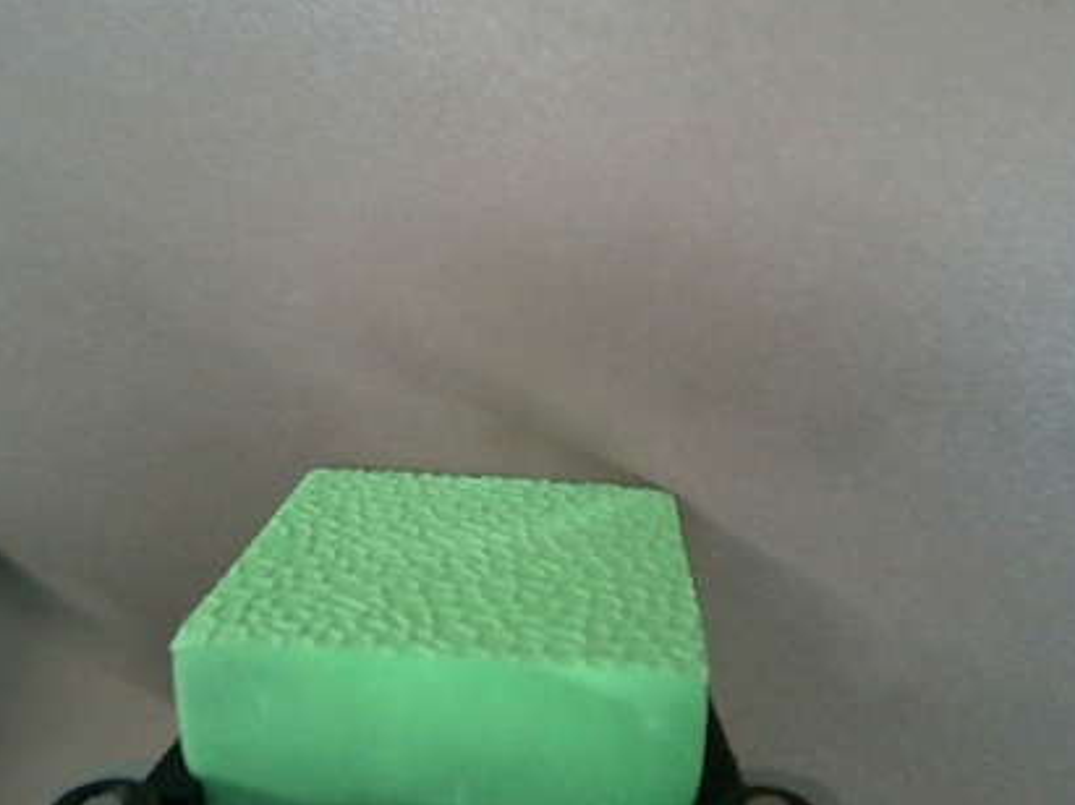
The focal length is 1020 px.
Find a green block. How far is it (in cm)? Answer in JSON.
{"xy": [445, 675], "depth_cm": 11.0}
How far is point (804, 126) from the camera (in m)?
0.154
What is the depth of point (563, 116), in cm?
15.7
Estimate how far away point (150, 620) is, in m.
0.183
